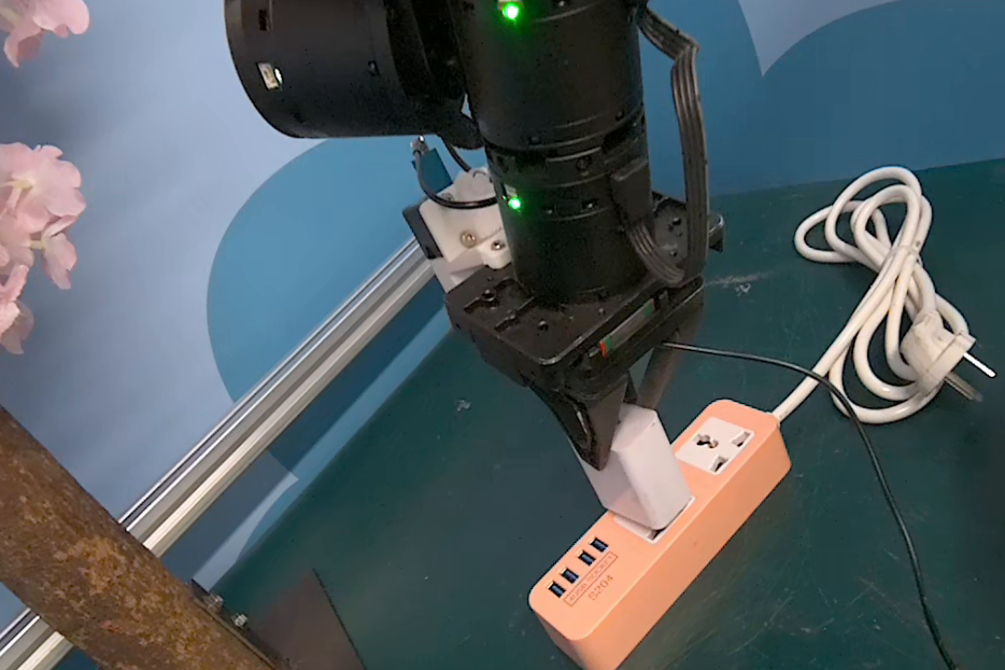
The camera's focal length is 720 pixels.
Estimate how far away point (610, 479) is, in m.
0.345
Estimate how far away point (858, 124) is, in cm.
58.5
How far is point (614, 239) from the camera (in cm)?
23.2
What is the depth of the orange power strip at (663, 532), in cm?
35.4
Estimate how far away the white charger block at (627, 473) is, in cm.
35.6
